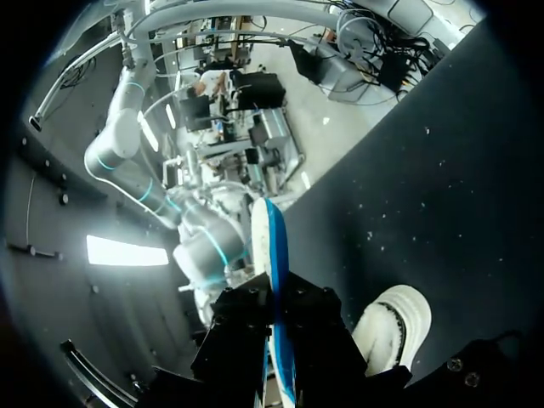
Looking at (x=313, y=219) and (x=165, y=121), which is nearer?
(x=313, y=219)

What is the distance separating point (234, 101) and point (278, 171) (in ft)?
3.621

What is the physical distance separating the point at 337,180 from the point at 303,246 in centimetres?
22.3

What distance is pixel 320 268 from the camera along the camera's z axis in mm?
356

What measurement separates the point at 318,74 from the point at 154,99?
16.722 feet

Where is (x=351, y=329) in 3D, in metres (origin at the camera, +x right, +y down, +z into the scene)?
(0.143, 0.233, 0.270)

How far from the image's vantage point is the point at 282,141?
1884 millimetres

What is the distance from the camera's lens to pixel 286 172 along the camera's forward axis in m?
2.151

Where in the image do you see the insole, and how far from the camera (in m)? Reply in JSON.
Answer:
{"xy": [274, 246], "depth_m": 0.102}

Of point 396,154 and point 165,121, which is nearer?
point 396,154

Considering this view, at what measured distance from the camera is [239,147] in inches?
80.14

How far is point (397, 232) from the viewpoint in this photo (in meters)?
0.158

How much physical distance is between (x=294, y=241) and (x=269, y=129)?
5.242 feet

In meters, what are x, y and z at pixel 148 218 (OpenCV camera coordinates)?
(-2.899, 0.201, 3.286)

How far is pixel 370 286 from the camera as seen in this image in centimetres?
21.2

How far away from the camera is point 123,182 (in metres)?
0.397

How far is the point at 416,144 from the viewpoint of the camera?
0.113 m

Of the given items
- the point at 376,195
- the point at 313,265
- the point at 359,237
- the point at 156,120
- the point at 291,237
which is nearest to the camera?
the point at 376,195
